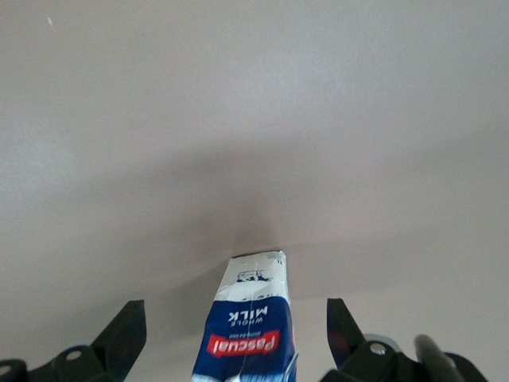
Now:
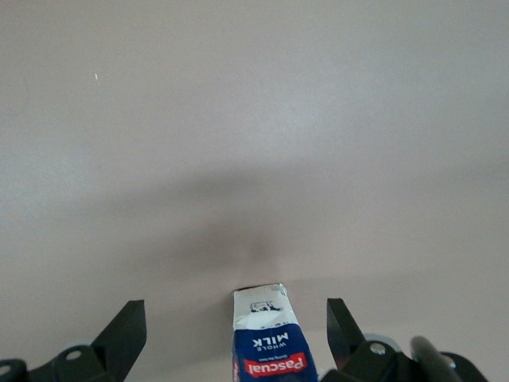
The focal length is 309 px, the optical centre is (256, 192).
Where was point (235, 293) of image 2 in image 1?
[230, 260]
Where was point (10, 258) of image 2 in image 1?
out of view
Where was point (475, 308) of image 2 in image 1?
[495, 261]
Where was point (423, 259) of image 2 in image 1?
[438, 211]
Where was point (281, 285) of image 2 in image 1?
[280, 252]
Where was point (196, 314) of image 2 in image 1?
[190, 286]
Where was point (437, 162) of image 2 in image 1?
[453, 98]
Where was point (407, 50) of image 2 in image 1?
out of view
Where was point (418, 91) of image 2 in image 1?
[432, 11]
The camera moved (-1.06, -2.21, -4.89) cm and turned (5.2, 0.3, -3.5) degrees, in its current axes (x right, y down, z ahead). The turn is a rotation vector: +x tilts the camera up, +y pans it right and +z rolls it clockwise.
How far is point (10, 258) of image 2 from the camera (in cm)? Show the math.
Same point in image 1: out of view, so can't triangulate
Estimated depth ≈ 42.8 cm
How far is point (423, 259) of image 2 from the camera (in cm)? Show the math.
Same point in image 1: (438, 211)
Lens distortion: small
Without the rotation = (438, 211) rotated by (-5.2, -0.3, 3.5) degrees = (436, 250)
Shift in x = 436 − 423 = 13 px
Pixels from centre = 436 − 256 = 180 px
Depth = (focal length × move right − pixels from centre × move ahead) ÷ shift = (309 × (-1.06) − 180 × (-4.89)) ÷ 13 = (-327.54 − (-880.2)) ÷ 13 = 552.66 ÷ 13 = 42.5 cm
